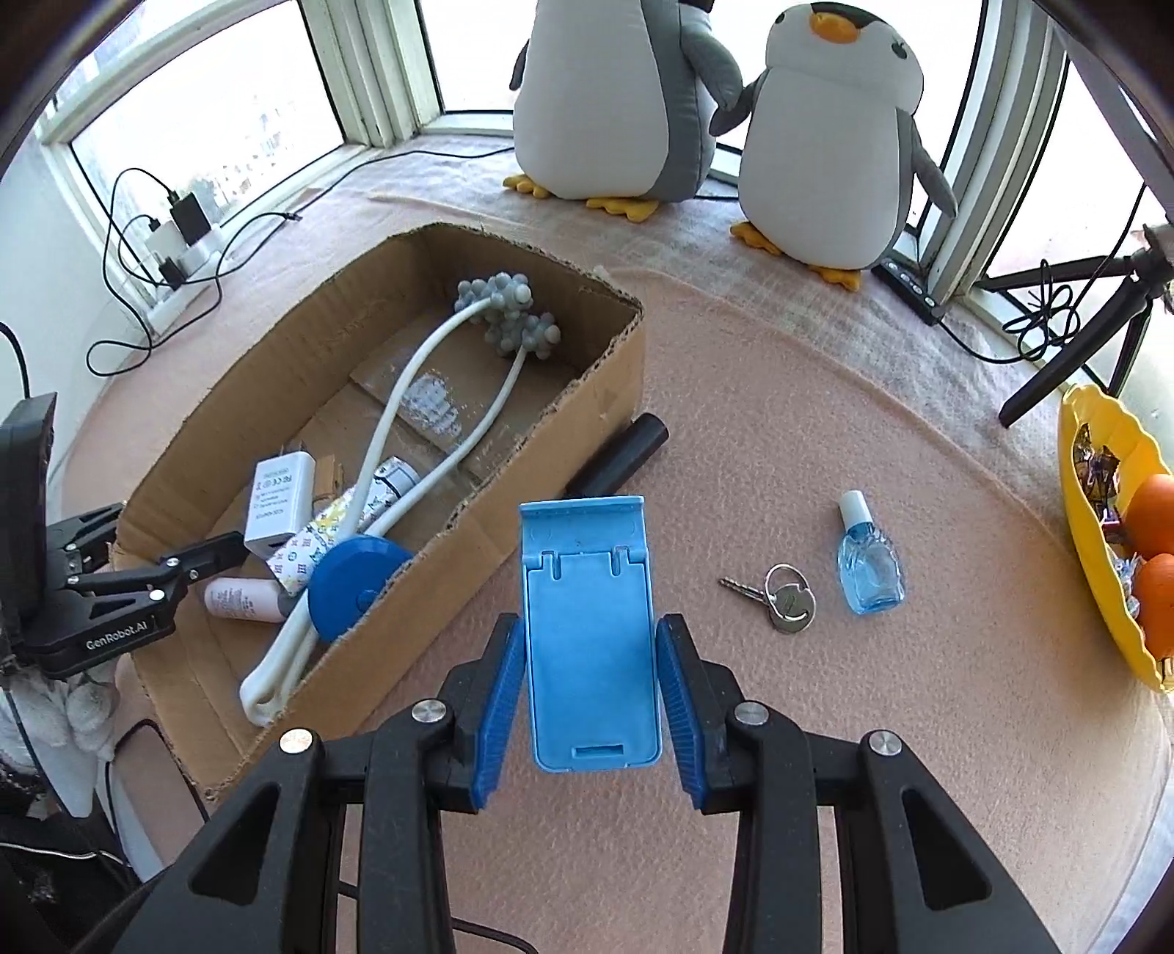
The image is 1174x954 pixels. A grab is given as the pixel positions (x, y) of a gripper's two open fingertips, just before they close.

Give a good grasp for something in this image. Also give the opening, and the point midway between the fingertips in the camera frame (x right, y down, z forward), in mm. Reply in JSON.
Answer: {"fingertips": [[797, 562], [918, 559]], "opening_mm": 69, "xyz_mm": [123, 23, 178]}

